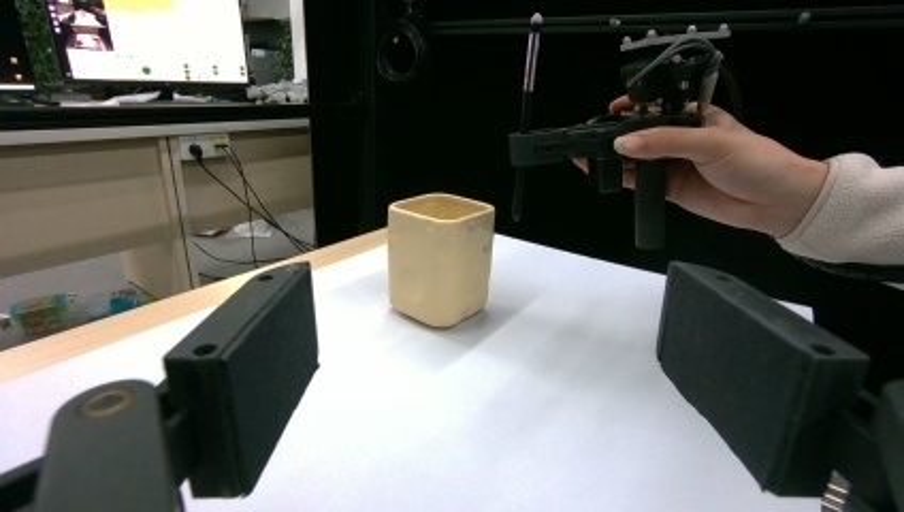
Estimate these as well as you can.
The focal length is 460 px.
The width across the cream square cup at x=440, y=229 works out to 9.9 centimeters.
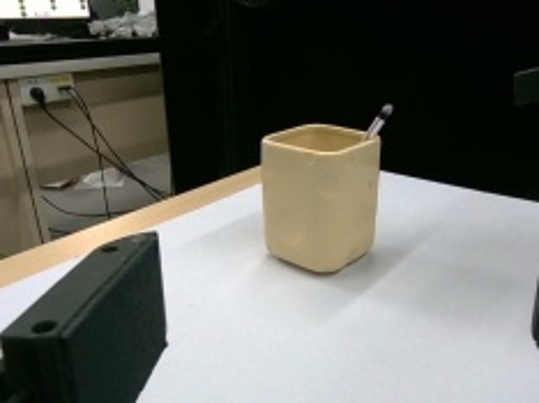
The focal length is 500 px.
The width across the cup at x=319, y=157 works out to 9.7 centimeters.
